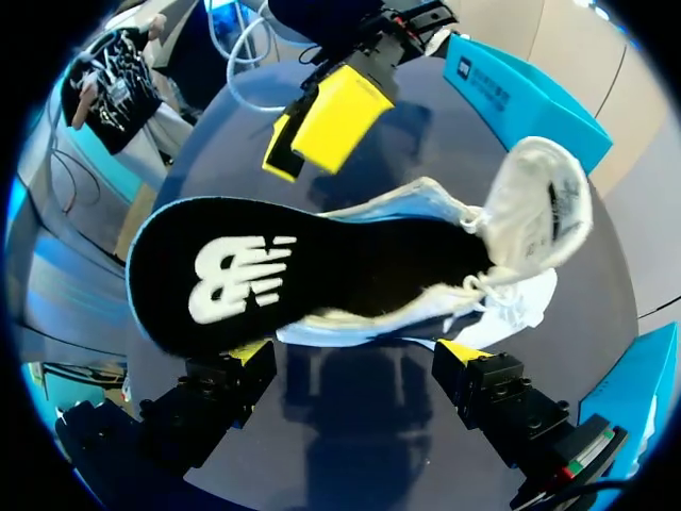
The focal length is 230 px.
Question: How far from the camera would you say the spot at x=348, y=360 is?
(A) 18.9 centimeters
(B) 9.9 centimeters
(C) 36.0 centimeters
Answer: A

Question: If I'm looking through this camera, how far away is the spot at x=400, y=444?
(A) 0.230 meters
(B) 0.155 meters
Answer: B

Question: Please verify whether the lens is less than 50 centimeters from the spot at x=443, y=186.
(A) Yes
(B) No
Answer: A

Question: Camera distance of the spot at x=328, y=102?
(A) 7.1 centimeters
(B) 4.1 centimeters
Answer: A

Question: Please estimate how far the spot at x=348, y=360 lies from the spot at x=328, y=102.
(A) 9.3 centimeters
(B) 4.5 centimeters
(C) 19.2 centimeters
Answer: C

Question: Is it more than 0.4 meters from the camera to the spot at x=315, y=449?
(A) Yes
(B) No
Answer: B

